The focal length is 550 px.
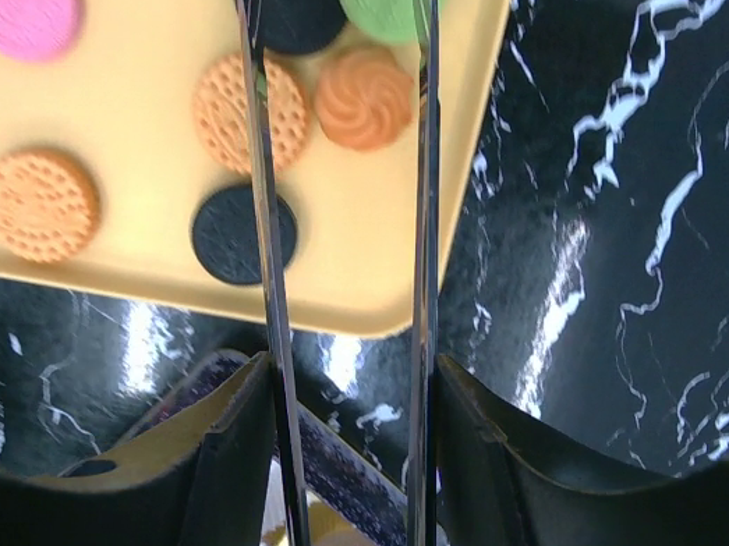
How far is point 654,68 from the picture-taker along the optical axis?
23.6 centimetres

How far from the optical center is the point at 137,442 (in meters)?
0.086

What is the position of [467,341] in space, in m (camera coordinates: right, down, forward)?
(0.051, 0.034, 0.268)

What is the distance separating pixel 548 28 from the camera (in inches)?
9.08

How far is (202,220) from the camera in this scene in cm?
23.3

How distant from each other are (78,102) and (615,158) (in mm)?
234

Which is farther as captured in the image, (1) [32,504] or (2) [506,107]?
(2) [506,107]

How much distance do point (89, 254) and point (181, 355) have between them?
64mm

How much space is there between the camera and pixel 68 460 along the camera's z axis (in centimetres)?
28.1

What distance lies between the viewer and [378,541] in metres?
0.235

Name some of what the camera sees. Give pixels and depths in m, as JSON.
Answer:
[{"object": "orange swirl cookie", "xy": [364, 96], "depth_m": 0.220}, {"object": "black cookie", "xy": [230, 233], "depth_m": 0.235}]

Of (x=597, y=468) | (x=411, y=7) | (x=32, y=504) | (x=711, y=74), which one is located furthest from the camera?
(x=711, y=74)

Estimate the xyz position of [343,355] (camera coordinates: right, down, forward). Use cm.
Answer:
(-1.0, 4.1, 26.8)

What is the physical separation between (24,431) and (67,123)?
16.0 centimetres

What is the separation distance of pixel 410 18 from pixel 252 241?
110 mm

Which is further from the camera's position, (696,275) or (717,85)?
(696,275)

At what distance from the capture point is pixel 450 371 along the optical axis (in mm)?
125

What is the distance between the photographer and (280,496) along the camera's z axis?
252 millimetres
